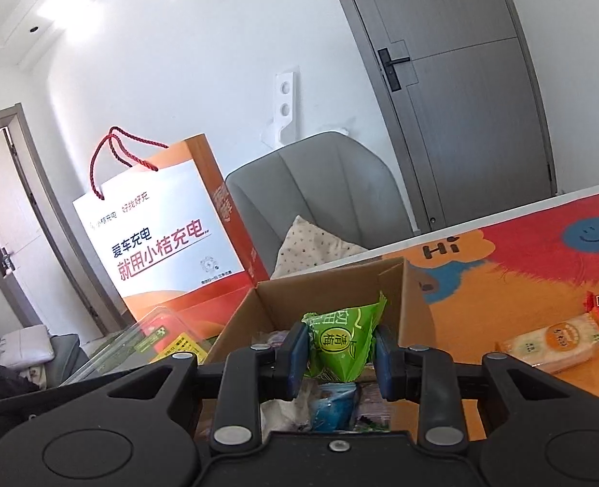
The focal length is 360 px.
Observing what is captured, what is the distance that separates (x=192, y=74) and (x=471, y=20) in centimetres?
155.1

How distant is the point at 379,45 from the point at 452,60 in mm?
385

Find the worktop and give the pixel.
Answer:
[547,264]

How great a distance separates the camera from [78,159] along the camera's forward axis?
2.28 m

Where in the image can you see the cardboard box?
(393,286)

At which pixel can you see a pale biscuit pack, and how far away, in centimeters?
(554, 344), 22.3 centimeters

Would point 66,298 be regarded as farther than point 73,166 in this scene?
Yes

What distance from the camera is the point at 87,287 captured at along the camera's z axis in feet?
8.30

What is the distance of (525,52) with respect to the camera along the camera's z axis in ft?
4.60

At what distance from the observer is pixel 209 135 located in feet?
6.55

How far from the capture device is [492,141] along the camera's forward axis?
66.03 inches

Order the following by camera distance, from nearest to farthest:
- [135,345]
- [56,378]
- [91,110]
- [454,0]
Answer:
[135,345]
[56,378]
[454,0]
[91,110]

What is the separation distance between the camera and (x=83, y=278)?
2.50 m

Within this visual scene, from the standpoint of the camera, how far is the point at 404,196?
6.299ft

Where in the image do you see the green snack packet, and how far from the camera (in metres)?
(342, 344), 0.128 metres

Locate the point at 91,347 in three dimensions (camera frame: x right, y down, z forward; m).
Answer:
(-1.839, 0.890, 2.689)

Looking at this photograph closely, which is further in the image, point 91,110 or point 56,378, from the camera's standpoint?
point 91,110

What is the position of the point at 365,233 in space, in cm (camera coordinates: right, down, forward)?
(18.3, -2.9, 98.9)

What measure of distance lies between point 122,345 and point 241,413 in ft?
1.18

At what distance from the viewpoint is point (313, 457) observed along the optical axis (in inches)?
2.06

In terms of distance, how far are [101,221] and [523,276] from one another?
540 mm
